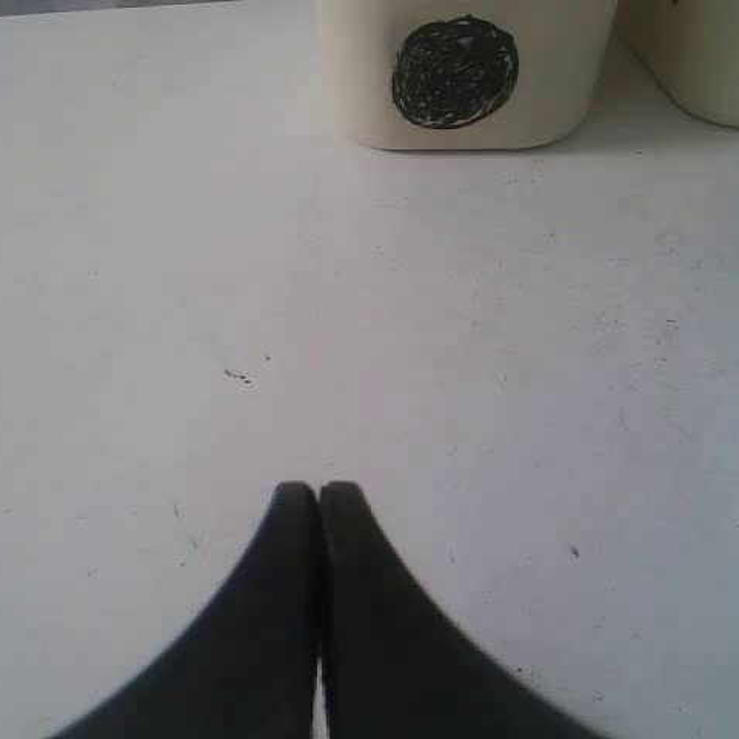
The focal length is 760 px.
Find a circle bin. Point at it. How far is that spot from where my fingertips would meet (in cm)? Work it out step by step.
Where the fingertips would meet: at (317, 537), depth ~ 12.0 cm
Circle bin: at (427, 73), depth ~ 41.4 cm
Forward = object depth - fingertip depth = 41.4 - 12.0 = 29.4 cm
Right of the fingertips ~ 6.4 cm
Down from the fingertips ~ -17.5 cm
Straight-line distance = sqrt(forward**2 + right**2 + down**2) = sqrt(29.4**2 + 6.4**2 + (-17.5)**2) = 34.8 cm
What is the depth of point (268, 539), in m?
0.10
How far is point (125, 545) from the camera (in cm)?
26.8
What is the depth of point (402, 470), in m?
0.28
